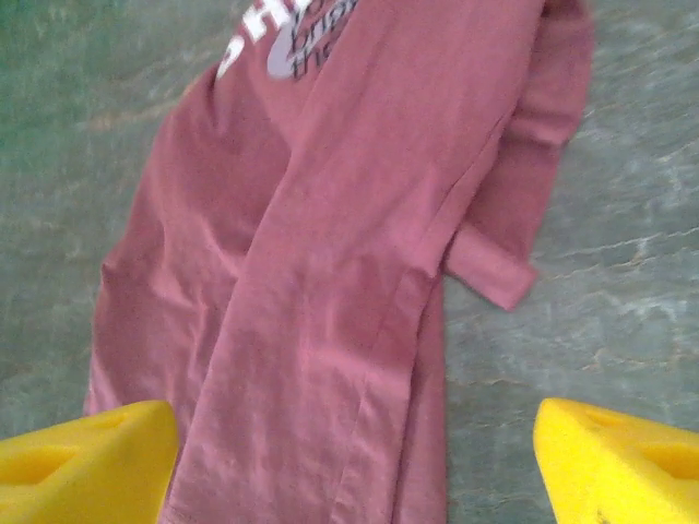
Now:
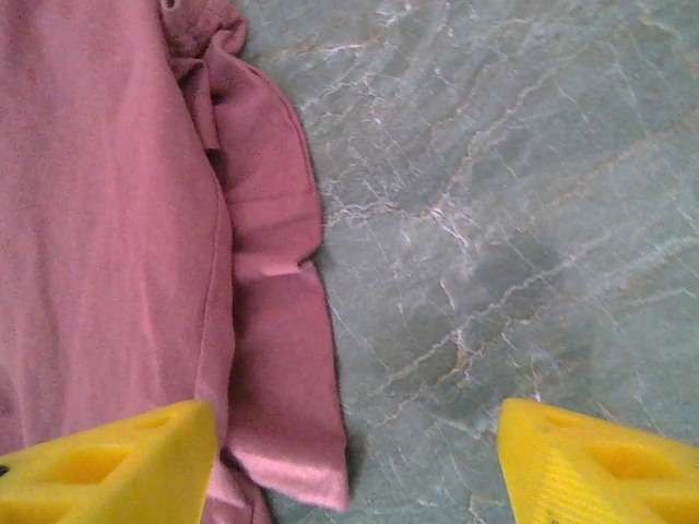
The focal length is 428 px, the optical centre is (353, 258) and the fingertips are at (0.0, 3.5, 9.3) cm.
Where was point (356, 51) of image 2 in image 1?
[657, 34]
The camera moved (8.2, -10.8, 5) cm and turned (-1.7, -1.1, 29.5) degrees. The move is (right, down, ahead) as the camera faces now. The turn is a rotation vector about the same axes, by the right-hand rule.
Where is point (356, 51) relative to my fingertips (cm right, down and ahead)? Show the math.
Match in image 1: (657, 34)
Lens distortion: small
Corrected for the turn = (657, 34) rotated by (1.7, 1.1, -29.5) degrees = (517, -112)
Parallax in y = -112 - 51 = -163 px
Pixels from centre = -112 - 258 = -370 px
Depth = (focal length × move down - pixels from centre × move ahead) / parallax = (428 × (-10.8) - (-370) × 5) / (-163) = (-4622.4 - (-1850)) / (-163) = -2772.4 / (-163) = 17.0 cm
Right of the camera = (x - centre x) × depth / focal length = (356 - 353) × 17.0 / 428 = 0.1 cm
Down from the camera = (y - centre y) × depth / focal length = (51 - 258) × 17.0 / 428 = -8.2 cm
From the fingertips = (right, down, depth) - fingertips = (0.1, -8.2, 17.0) - (0.0, 3.5, 9.3) = (0.1, -11.7, 7.7) cm
Between the fingers? no
